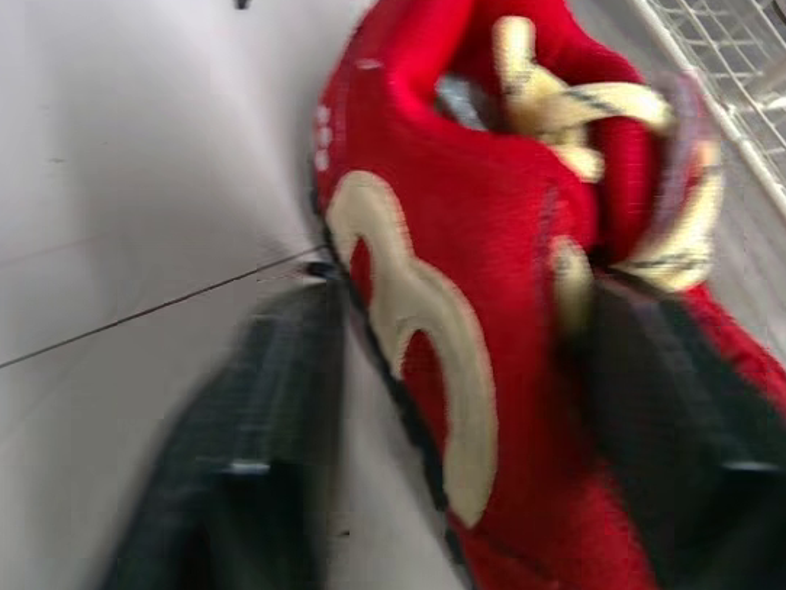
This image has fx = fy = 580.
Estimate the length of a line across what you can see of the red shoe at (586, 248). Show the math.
Real size ≈ 6.6 cm
Edge pixels: (376, 337), (718, 194)
Size in the image = √((718 - 376)² + (337 - 194)²) = 371 px
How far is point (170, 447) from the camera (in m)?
0.07
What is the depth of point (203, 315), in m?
0.11
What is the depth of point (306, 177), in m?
0.13
